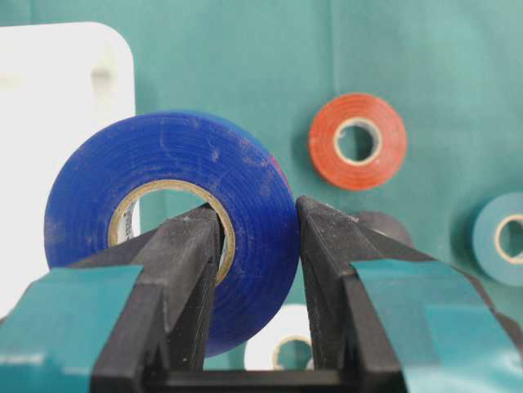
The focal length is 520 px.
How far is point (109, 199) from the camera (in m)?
0.145
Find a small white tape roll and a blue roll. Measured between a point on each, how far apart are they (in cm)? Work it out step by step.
Small white tape roll: at (288, 327), depth ≈ 39.7 cm
Blue roll: at (502, 266), depth ≈ 40.1 cm
Gap in the image plane ≈ 17.2 cm
Depth gap = 40.1 − 39.7 = 0.4 cm
Straight-line distance = √(gap in the image plane² + depth gap²) = √(17.2² + 0.4²) = 17.2 cm
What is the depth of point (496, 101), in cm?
42.8
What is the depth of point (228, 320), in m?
0.153
